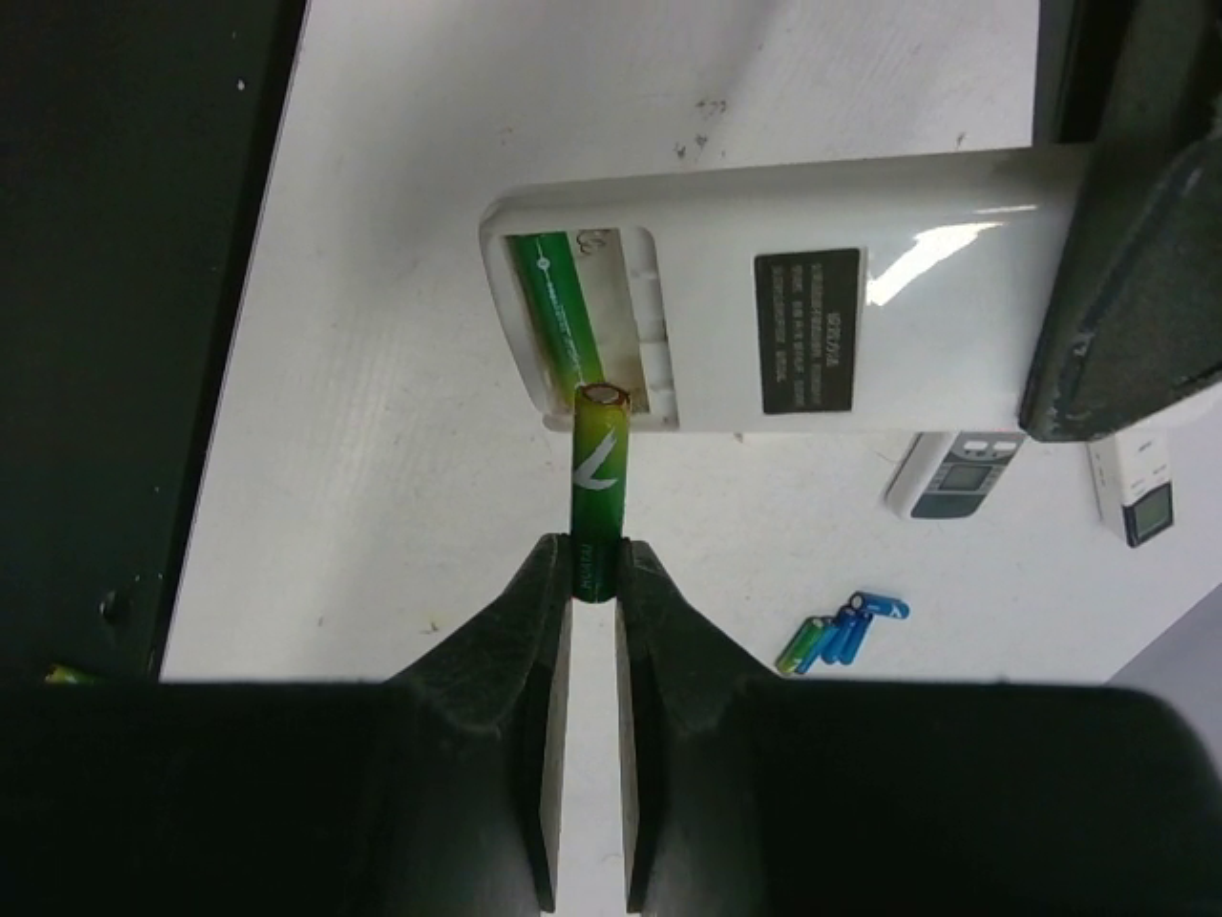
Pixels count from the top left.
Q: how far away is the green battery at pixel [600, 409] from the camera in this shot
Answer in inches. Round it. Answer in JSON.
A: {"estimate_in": 5}
